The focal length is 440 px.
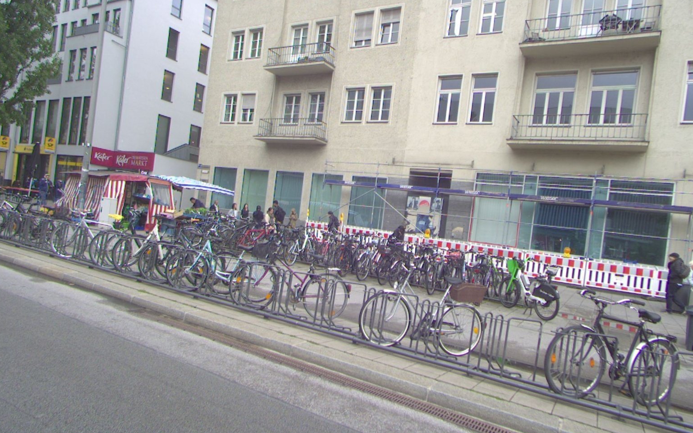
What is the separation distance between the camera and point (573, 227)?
56.0 ft

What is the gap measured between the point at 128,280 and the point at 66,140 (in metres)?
33.2

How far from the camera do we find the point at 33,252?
916cm

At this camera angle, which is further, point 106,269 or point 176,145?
point 176,145

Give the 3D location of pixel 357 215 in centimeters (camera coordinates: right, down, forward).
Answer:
(59, -6, 2353)

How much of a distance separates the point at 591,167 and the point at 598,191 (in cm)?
98

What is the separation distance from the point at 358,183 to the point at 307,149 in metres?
4.61

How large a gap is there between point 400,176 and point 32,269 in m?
16.4

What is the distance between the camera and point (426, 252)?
454 inches

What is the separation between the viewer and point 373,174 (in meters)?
22.7

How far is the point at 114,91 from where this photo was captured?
34.1 metres

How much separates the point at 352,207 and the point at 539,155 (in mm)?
9446

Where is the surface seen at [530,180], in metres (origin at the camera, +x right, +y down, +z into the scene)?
(7.78, -1.46, 18.64)

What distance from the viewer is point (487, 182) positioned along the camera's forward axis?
63.5 ft

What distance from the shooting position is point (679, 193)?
52.1 ft

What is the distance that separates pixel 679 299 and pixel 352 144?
1561 centimetres

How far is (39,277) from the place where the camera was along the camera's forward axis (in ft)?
25.3

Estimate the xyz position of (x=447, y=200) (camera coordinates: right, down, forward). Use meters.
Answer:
(4.68, -0.71, 20.50)

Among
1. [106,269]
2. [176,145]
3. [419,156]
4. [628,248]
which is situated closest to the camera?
[106,269]

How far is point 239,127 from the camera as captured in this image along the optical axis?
27.9m

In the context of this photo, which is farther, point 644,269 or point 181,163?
point 181,163

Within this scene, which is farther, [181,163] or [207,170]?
[181,163]

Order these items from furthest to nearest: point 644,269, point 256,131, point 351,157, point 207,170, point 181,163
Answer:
1. point 181,163
2. point 207,170
3. point 256,131
4. point 351,157
5. point 644,269
